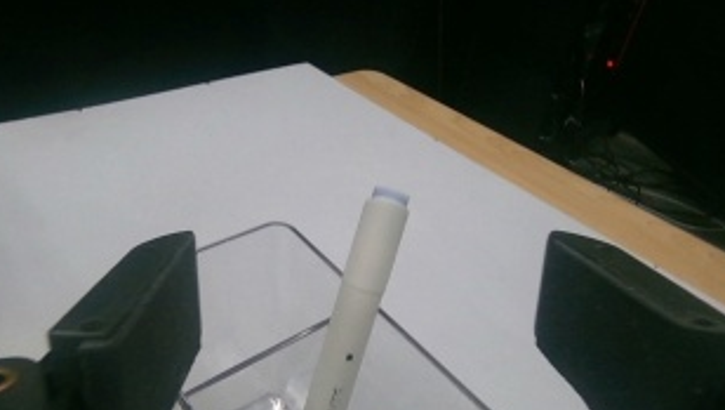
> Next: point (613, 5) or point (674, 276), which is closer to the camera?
point (674, 276)
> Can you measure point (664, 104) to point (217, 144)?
5.9 feet
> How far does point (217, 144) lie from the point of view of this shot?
1.4 feet
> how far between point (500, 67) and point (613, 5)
1.8 feet
